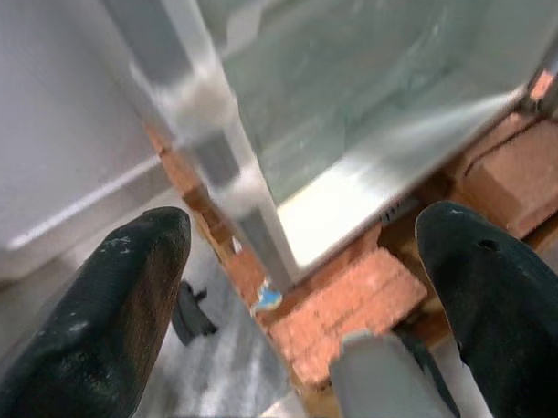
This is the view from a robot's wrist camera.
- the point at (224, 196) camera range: 222 mm
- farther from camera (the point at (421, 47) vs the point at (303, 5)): the point at (421, 47)
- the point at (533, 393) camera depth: 61 mm
